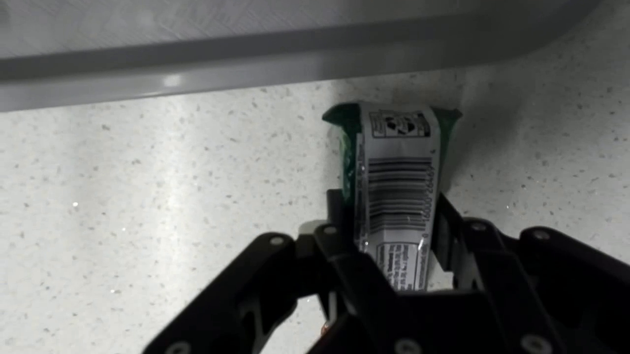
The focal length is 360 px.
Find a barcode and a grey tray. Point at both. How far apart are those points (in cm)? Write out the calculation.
Barcode: at (399, 176), depth ≈ 14.2 cm
Grey tray: at (92, 50), depth ≈ 15.2 cm
Difference in the image plane ≈ 13.8 cm
Depth difference = 15.2 - 14.2 = 1.0 cm
Total distance = √(difference in the image plane² + depth difference²) = √(13.8² + 1.0²) = 13.8 cm
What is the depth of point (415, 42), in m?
0.144
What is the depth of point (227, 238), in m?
0.192
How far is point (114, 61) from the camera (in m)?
0.148
